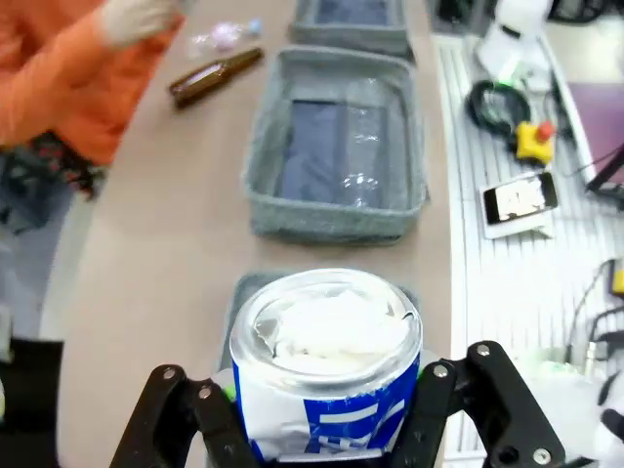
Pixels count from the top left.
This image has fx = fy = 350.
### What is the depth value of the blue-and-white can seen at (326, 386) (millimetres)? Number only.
82

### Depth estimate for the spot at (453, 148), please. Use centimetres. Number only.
69.7

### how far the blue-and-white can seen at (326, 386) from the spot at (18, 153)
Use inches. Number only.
87.8

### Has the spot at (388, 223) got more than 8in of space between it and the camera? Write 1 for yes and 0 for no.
1

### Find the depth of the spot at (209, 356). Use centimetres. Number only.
45.3

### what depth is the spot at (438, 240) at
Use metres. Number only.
0.483

